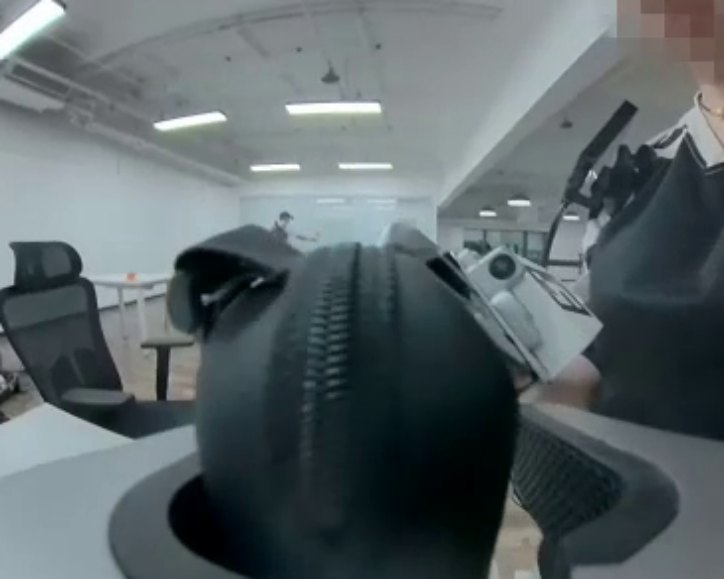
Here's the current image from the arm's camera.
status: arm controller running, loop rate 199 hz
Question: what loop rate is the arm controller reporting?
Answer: 199 hz

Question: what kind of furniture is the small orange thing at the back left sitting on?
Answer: a white table

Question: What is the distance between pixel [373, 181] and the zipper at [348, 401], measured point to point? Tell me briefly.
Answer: 5.44 m

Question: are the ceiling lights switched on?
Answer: yes, they're on

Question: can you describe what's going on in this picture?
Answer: it's a wide view of a bright office-like room with white walls, ceiling lights and a black mesh chair on the left. a big rounded black object with a zipper-like strip fills the middle, and a person in a dark top stands on the right near a white device with a round lens. another person is visible far in the back.

